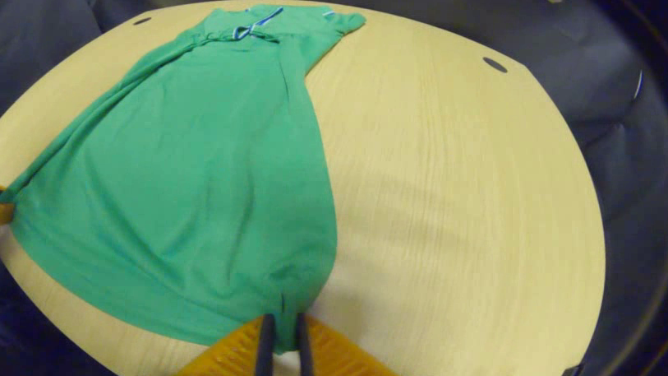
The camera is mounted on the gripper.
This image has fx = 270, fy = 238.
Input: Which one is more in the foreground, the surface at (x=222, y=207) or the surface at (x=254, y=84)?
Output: The surface at (x=222, y=207).
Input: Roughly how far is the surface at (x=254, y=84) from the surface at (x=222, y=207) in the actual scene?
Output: 15.3 centimetres.
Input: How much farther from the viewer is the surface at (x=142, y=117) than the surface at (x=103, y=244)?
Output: 6.7 centimetres.
